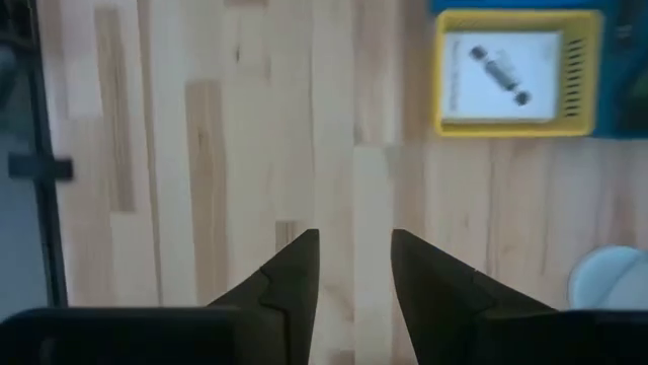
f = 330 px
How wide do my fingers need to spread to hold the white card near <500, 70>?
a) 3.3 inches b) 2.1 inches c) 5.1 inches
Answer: a) 3.3 inches
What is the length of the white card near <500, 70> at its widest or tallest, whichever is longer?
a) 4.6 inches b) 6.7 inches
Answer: a) 4.6 inches
